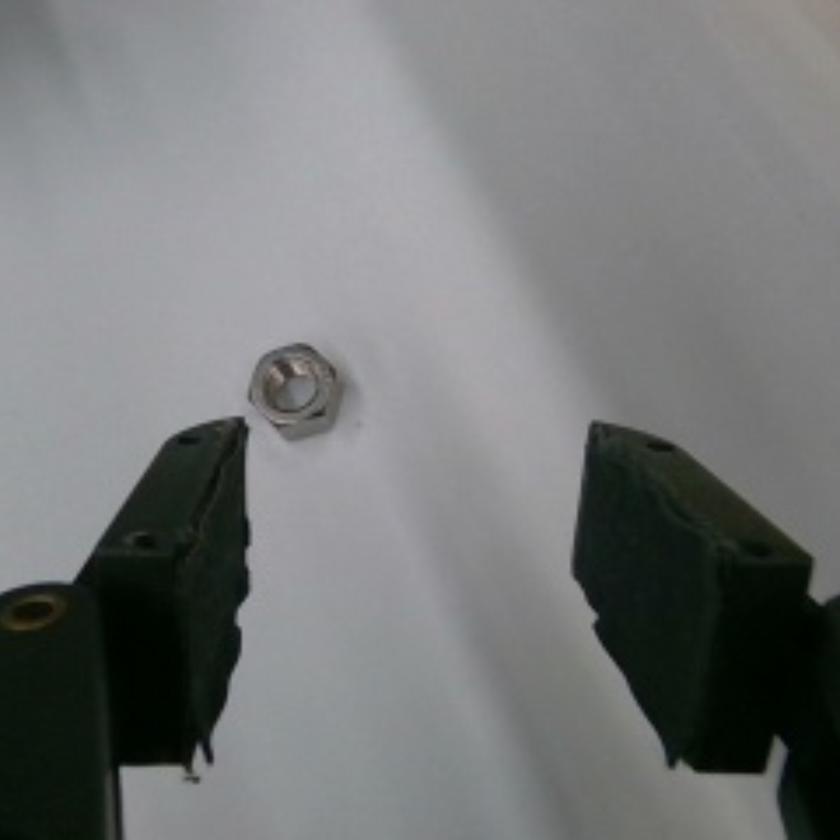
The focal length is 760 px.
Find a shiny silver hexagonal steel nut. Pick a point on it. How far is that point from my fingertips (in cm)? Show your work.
Where the fingertips would meet: at (398, 464), depth: about 11.2 cm
Shiny silver hexagonal steel nut: at (295, 393), depth: about 20.1 cm
Forward = object depth - fingertip depth = 20.1 - 11.2 = 8.9 cm
Right of the fingertips: about -2.0 cm
Down from the fingertips: about -1.3 cm
Straight-line distance = sqrt(forward^2 + right^2 + down^2) = sqrt(8.9^2 + (-2.0)^2 + (-1.3)^2) = 9.2 cm
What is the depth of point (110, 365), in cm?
21.5
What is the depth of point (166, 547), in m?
0.07
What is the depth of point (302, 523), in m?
0.19
